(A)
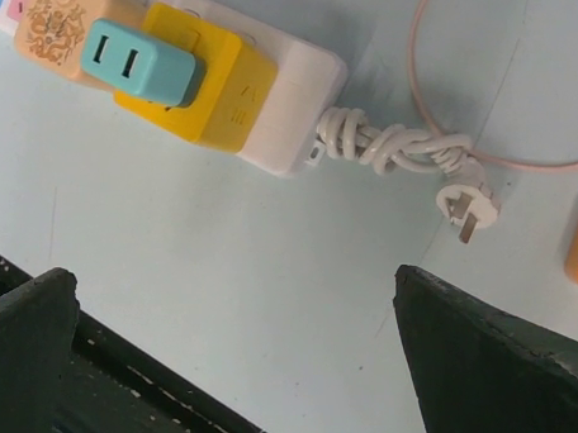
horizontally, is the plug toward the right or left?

Right

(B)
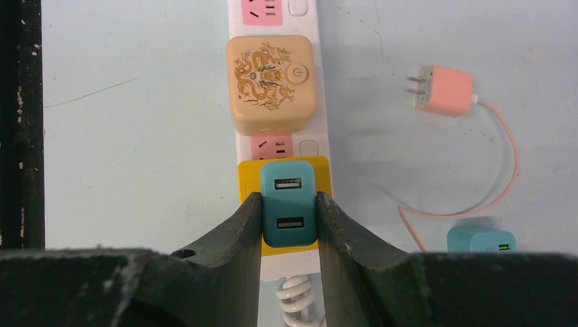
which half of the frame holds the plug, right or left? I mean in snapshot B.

Right

